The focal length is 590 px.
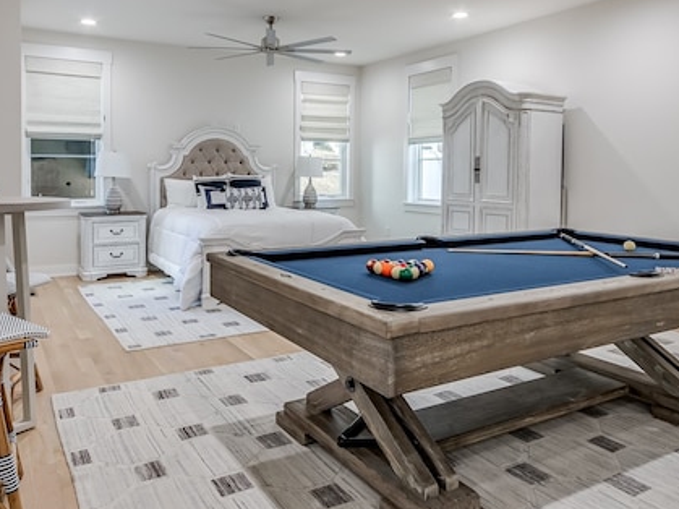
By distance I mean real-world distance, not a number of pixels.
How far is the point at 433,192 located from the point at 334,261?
4.92m

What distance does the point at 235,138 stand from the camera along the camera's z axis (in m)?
7.11

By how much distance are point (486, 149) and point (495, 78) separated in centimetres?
115

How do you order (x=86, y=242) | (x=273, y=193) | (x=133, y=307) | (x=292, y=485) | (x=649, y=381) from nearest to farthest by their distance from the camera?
(x=292, y=485) → (x=649, y=381) → (x=133, y=307) → (x=86, y=242) → (x=273, y=193)

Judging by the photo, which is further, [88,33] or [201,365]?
[88,33]

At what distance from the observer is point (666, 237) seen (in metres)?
4.59

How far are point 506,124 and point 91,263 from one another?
14.1ft

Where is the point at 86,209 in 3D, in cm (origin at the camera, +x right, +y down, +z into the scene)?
(-277, -49, 638)

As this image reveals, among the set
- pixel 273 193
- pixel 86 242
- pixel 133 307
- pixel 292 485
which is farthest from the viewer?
pixel 273 193

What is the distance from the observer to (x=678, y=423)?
271 centimetres

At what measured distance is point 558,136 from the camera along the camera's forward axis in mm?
5241

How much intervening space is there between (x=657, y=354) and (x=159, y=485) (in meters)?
2.27

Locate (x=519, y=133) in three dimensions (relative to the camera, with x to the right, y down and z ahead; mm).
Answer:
(1537, -1037, 5010)

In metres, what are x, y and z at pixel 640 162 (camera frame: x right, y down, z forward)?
(2.42, -0.74, 4.74)

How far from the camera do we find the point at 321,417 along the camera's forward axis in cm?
255

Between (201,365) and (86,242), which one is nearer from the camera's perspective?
(201,365)

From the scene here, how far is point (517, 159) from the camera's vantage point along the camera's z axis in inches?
199

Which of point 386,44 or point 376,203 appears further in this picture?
point 376,203

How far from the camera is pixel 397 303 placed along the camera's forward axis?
159cm

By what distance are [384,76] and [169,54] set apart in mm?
2738

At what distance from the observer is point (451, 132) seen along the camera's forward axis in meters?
5.77

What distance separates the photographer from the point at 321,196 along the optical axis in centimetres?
798

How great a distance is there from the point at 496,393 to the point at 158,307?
3.08 meters
